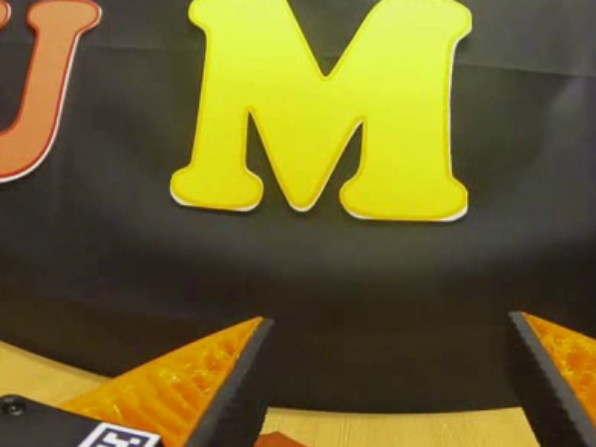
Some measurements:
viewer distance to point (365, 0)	57 centimetres.
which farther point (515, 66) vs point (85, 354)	Point (85, 354).
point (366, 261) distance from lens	61 centimetres.
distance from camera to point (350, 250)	61 centimetres.
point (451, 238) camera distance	59 centimetres.
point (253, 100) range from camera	59 centimetres.
